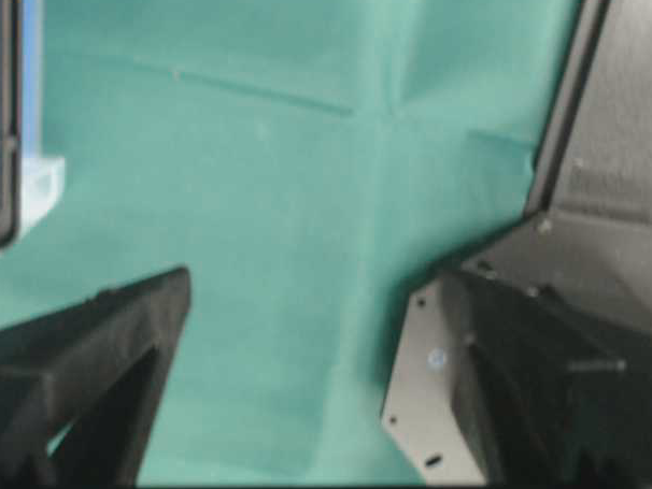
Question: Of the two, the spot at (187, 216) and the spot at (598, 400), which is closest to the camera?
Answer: spot at (598, 400)

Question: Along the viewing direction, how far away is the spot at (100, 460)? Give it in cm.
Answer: 11.8

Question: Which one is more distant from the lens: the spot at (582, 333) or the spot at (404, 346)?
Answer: spot at (404, 346)

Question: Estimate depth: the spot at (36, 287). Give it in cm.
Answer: 40.5

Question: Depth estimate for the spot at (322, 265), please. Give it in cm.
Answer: 39.8

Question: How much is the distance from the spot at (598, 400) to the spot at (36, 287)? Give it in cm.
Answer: 37.8

